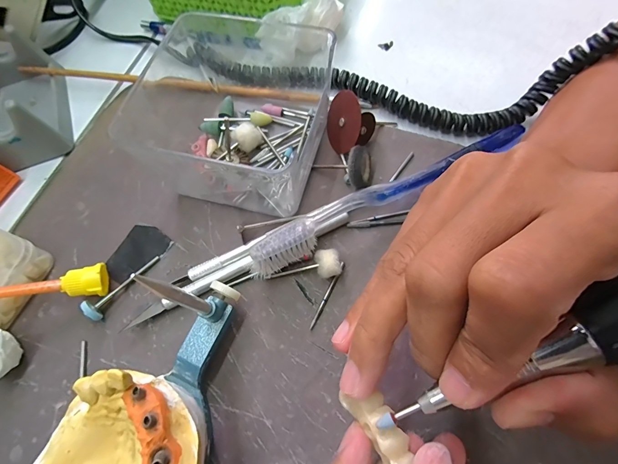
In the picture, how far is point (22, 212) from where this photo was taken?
21.7 cm

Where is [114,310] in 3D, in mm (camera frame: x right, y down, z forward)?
(-112, 45, 186)

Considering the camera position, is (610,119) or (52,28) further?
(52,28)

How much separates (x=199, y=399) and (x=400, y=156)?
7.23 inches

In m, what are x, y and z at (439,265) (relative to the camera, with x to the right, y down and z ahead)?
(0.038, 0.010, 0.093)

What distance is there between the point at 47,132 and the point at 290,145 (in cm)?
16.9

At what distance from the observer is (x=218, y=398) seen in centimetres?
16.4

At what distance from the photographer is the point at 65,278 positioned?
0.581 ft

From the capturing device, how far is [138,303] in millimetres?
187

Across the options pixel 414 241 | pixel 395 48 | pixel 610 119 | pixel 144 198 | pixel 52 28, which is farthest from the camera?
pixel 52 28

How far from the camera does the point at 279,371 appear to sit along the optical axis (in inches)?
6.60

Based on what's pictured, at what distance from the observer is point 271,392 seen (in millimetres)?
164

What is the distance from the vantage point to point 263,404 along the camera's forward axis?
0.162m

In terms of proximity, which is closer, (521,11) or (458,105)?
(458,105)

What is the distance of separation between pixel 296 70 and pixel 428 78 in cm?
9.9

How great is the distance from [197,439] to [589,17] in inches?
15.32

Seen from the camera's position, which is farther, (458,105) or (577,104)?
(458,105)

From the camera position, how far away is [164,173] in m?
0.220

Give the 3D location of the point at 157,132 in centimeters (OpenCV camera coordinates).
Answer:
(-10.8, -7.1, 23.2)

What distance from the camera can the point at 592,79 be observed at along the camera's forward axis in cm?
18.2

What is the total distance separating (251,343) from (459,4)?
31.3cm

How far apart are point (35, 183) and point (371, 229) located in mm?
235

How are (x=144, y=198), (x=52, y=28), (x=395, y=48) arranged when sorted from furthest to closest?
1. (x=52, y=28)
2. (x=395, y=48)
3. (x=144, y=198)
